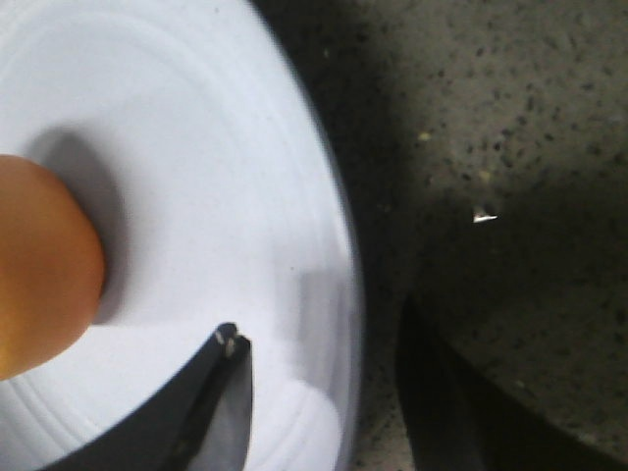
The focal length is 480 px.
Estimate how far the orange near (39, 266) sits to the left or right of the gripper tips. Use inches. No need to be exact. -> Estimate: 3 in to the left.
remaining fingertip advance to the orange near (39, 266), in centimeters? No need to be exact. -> Estimated 3 cm.
